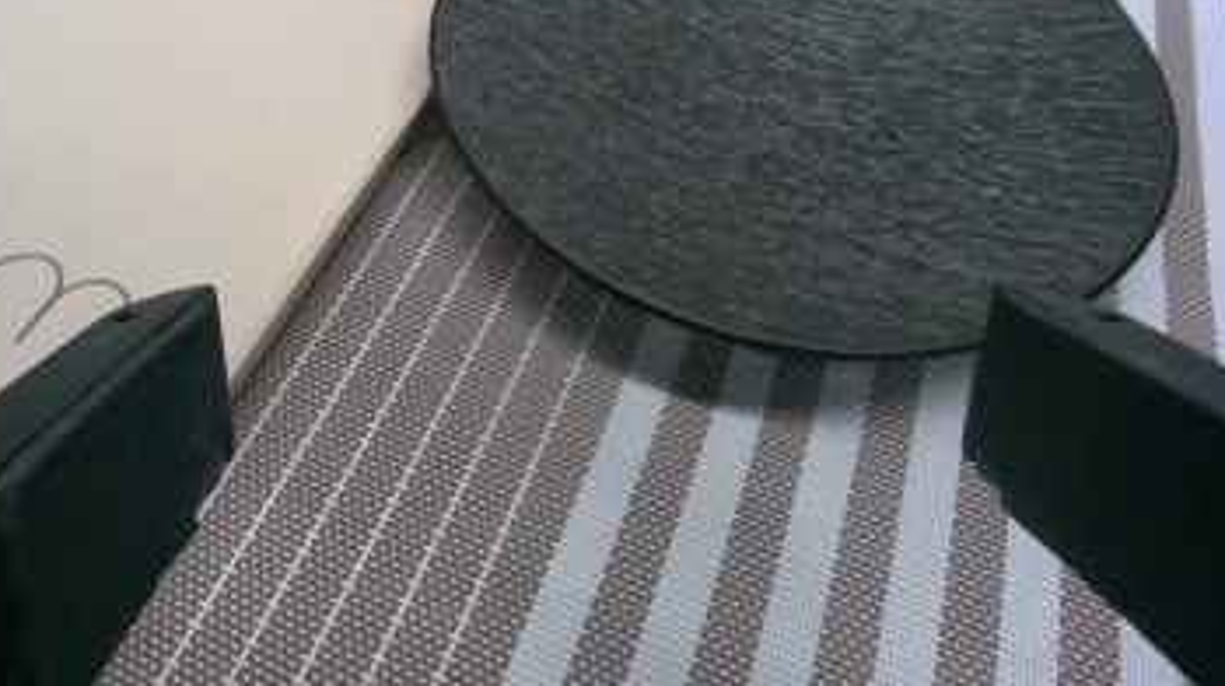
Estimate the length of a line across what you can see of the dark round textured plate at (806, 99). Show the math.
True size ≈ 20.6 cm
Edges: (431, 41), (1174, 158)
Size in pixels = √((1174 - 431)² + (158 - 41)²) = 752 px
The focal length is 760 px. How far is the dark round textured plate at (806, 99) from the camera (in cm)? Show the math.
Distance = focal length × true size / size in pixels = 760 × 20.6 / 752 = 20.8 cm
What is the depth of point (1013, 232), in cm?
19.8
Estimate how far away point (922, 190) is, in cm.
21.0
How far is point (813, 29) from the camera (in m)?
0.245
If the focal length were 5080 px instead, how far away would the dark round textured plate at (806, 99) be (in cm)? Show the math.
Distance = focal length × true size / size in pixels = 5080 × 20.6 / 752 = 139.2 cm
